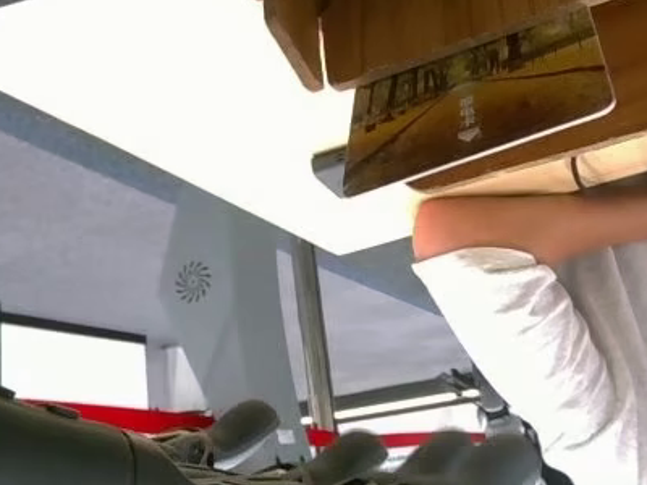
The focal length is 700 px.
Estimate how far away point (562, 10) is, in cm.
12.8
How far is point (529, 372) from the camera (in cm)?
50.7
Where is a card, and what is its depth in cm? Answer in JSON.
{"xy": [476, 92], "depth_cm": 12.9}
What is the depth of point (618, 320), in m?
0.55
